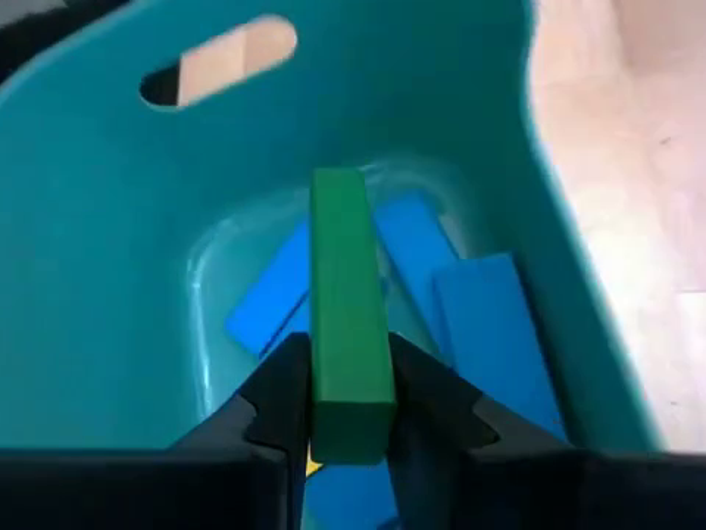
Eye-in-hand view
Question: If the items were numbered upward starting from the bottom of the picture, which of the blue bar block located at (414, 237) or the green bar gets the smaller number?
A. the blue bar block
B. the green bar
Answer: B.

Question: In a horizontally flipped print of this photo, which half, left or right, should you tell a friend to check for the part of the teal bin located at (128, 203)?
A. right
B. left
Answer: A.

